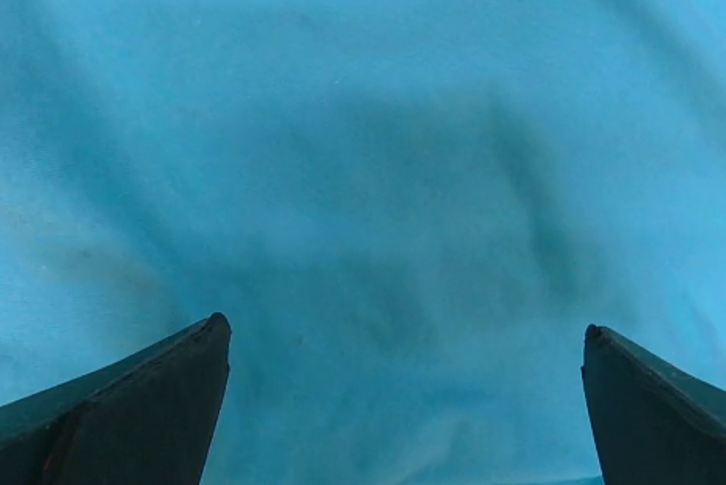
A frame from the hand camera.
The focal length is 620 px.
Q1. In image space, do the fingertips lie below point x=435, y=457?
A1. no

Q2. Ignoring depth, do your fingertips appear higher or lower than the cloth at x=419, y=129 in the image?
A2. lower

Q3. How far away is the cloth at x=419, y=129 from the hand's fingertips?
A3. 6.9 cm

